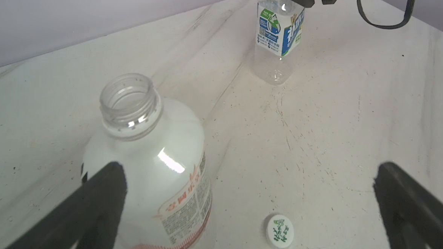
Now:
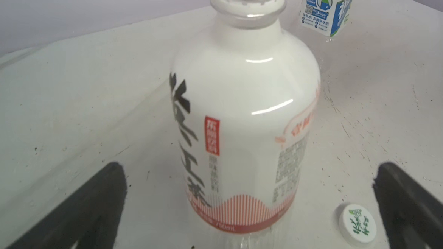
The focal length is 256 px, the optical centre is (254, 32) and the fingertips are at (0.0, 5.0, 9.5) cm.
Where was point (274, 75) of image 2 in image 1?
[152, 171]
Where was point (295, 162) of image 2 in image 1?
[186, 217]
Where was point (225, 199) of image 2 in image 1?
[131, 246]
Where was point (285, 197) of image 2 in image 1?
[186, 237]
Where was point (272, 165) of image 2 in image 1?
[159, 228]
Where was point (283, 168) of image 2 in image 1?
[172, 226]
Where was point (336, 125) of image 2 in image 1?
[281, 138]
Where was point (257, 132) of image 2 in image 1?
[136, 215]
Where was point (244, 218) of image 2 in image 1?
out of view
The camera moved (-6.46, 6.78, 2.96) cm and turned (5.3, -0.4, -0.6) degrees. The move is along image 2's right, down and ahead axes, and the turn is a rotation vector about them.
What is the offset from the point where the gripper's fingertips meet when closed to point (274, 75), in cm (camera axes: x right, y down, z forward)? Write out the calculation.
In image 1: (152, 171)
Lens distortion: small
Corrected for the turn = (152, 171) rotated by (-5.3, 0.4, 0.6) degrees = (147, 202)
Parallax in x = 147 - 274 = -127 px
Pixels from centre = 147 - 254 = -107 px
Depth = (focal length · move right - pixels from centre · move ahead) / parallax = (256 · (-6.46) - (-107) · 2.96) / (-127) = (-1653.76 - (-316.72)) / (-127) = -1337.04 / (-127) = 10.5 cm
Right of the camera = (x - centre x) · depth / focal length = (274 - 254) · 10.5 / 256 = 0.8 cm
Down from the camera = (y - centre y) · depth / focal length = (75 - 32) · 10.5 / 256 = 1.8 cm
From the fingertips = (right, down, depth) - fingertips = (0.8, 1.8, 10.5) - (0.0, 5.0, 9.5) = (0.8, -3.2, 1.0) cm
Between the fingers? no
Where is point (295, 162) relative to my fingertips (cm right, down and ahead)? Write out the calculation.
In image 1: (186, 217)
Lens distortion: small
Corrected for the turn = (186, 217) rotated by (-5.3, 0.4, 0.6) degrees = (181, 255)
Parallax in x = 181 - 295 = -114 px
Pixels from centre = 181 - 254 = -73 px
Depth = (focal length · move right - pixels from centre · move ahead) / parallax = (256 · (-6.46) - (-73) · 2.96) / (-114) = (-1653.76 - (-216.08)) / (-114) = -1437.68 / (-114) = 12.6 cm
Right of the camera ≈ 2.0 cm
Down from the camera ≈ 6.0 cm
From the fingertips = (right, down, depth) - fingertips = (2.0, 6.0, 12.6) - (0.0, 5.0, 9.5) = (2.0, 1.0, 3.1) cm
Between the fingers? no
